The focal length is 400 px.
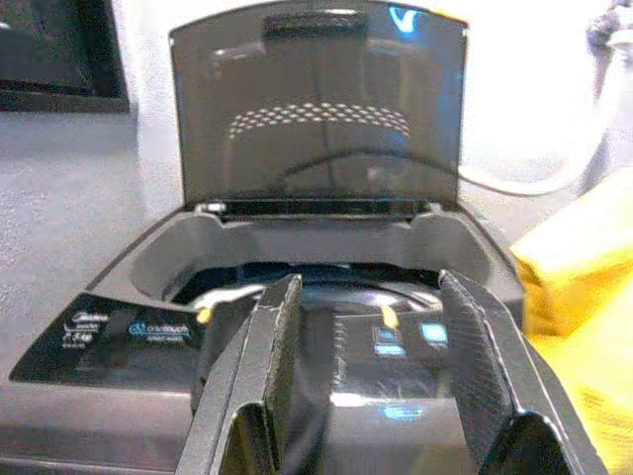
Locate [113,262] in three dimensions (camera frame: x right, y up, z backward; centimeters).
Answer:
(-23.3, -3.1, -45.5)

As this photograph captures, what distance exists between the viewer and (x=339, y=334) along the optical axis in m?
0.328

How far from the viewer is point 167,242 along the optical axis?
21.90 inches

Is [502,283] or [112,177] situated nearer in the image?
[502,283]

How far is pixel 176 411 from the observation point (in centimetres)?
28.3

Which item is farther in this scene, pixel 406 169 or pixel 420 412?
pixel 406 169

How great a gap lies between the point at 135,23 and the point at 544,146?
2.617 feet

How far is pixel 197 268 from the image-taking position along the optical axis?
0.623m

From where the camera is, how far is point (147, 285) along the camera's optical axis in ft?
1.550

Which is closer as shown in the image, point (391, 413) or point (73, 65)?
point (391, 413)

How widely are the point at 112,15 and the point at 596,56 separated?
858mm

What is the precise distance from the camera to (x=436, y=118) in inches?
23.69

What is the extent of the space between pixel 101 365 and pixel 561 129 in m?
0.825

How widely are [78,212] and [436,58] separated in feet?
1.928

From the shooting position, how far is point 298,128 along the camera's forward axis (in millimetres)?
621

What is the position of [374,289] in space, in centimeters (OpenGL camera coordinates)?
(9.6, -9.2, -68.0)

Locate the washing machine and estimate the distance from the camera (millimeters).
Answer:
(118,336), 339 millimeters

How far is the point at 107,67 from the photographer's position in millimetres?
696
